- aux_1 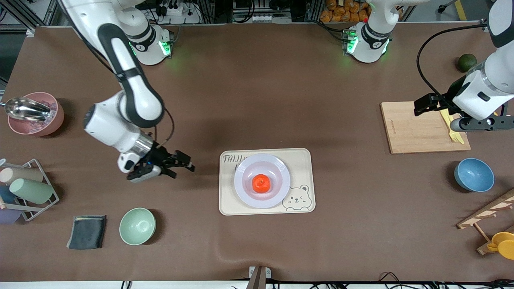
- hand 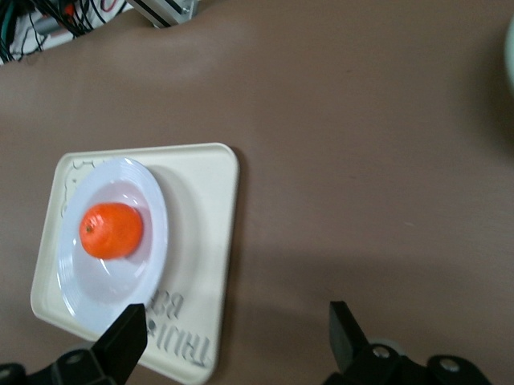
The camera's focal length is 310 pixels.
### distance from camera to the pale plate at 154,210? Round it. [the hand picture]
around 39 cm

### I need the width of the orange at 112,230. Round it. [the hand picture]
around 7 cm

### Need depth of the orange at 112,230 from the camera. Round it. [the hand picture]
around 37 cm

